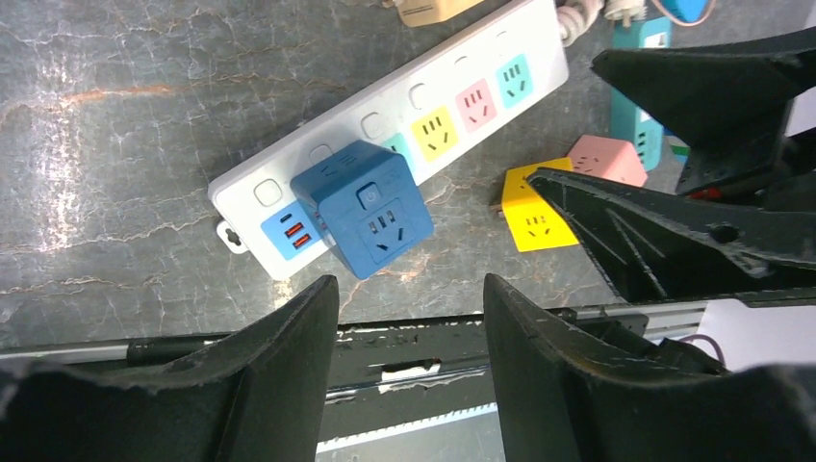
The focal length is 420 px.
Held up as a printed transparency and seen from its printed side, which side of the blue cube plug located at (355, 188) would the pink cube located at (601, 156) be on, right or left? right
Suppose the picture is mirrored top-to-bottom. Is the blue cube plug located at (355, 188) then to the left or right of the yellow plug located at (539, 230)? left
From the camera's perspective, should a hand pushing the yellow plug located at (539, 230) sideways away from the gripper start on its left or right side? left
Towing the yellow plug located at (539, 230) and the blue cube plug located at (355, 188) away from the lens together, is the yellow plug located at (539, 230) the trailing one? no
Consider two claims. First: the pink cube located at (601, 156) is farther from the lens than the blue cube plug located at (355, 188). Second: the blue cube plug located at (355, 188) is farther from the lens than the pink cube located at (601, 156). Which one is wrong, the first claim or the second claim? the second claim
